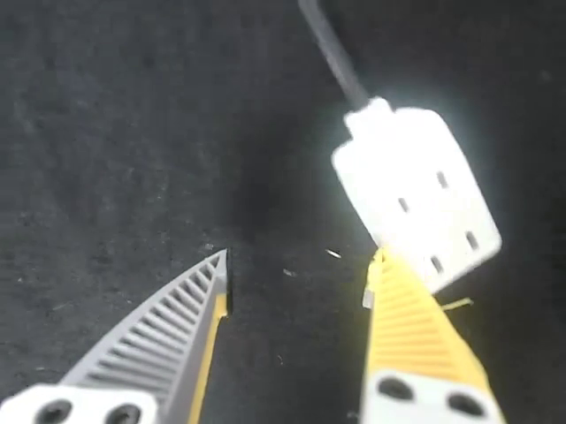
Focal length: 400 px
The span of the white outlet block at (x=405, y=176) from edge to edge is 32 millimetres.
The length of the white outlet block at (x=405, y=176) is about 54 millimetres.
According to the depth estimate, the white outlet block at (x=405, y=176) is 108 millimetres from the camera.
